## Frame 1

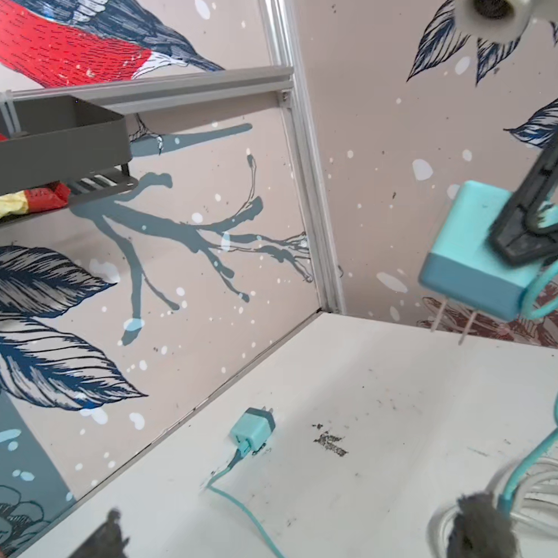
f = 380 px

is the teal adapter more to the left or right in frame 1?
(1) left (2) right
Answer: (2) right
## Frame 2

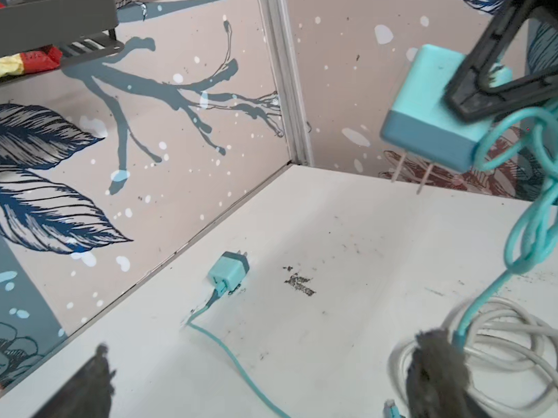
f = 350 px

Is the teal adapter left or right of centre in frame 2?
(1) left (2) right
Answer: (2) right
